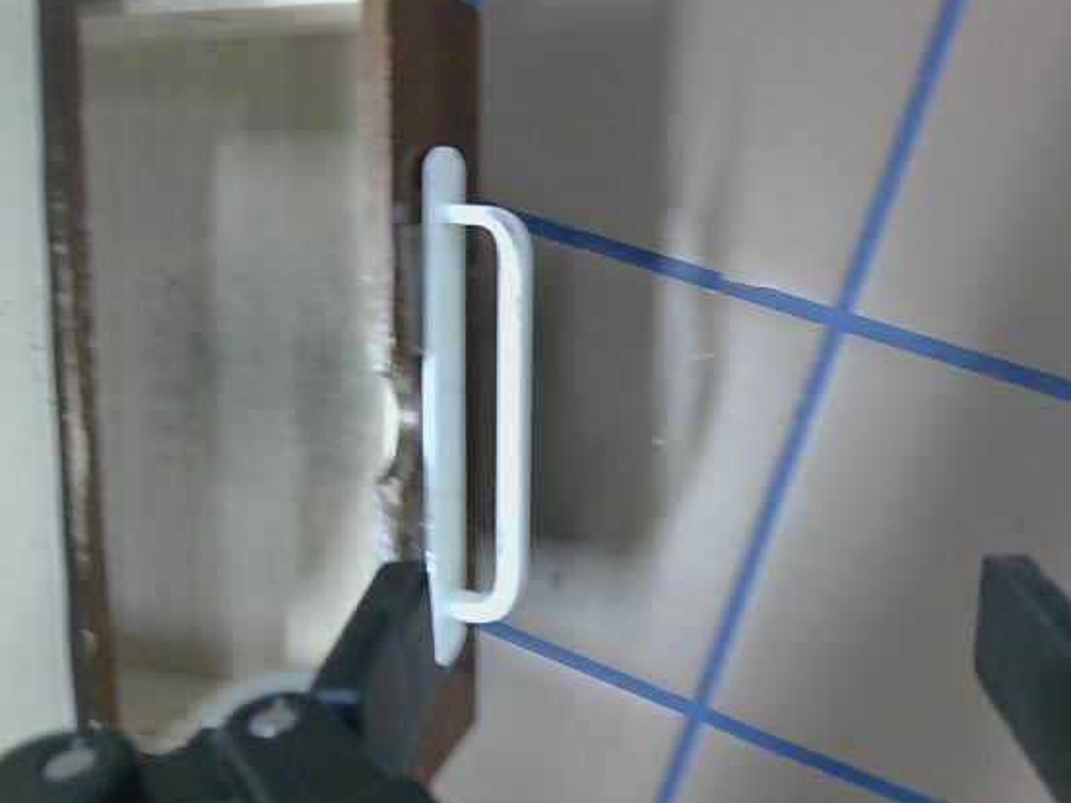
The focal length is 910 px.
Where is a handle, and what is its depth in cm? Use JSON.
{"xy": [458, 606], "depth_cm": 36.4}
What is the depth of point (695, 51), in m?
0.452
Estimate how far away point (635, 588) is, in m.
0.509
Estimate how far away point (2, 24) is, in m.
0.299
